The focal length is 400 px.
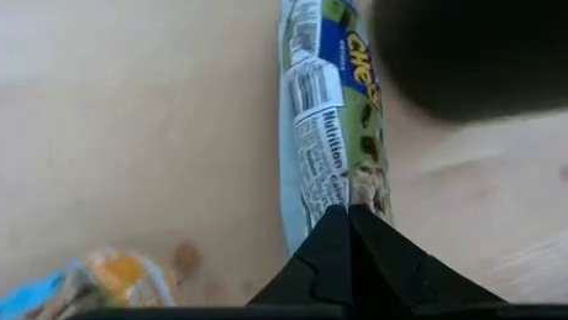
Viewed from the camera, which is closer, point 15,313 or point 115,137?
point 15,313

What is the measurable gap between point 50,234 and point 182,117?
0.047 m

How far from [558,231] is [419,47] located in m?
0.122

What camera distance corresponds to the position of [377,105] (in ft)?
0.420

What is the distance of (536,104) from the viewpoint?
0.446 ft

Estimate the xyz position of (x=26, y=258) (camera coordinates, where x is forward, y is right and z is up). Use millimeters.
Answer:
(103, -64, -25)

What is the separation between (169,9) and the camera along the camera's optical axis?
0.131 m

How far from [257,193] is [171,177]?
0.027 meters

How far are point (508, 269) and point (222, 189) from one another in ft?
0.430

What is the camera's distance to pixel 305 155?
0.377 feet

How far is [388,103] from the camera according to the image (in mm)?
160

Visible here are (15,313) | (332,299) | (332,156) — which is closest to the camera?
(332,299)

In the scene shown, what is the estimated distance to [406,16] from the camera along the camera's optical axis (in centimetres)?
14.7

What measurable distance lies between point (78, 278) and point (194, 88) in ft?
0.209

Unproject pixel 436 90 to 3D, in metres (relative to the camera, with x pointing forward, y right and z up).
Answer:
(0.156, 0.061, 0.028)

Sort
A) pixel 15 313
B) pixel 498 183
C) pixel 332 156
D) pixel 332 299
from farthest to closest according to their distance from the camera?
pixel 498 183, pixel 332 156, pixel 15 313, pixel 332 299

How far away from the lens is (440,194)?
163 millimetres

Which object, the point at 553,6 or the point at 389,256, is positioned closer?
the point at 389,256

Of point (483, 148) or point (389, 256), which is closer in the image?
point (389, 256)

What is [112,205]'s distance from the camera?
11.3 cm

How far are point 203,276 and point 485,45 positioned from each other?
11.5 cm

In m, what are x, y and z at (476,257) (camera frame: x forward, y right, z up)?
(0.164, 0.081, -0.041)

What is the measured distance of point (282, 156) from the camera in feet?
0.409
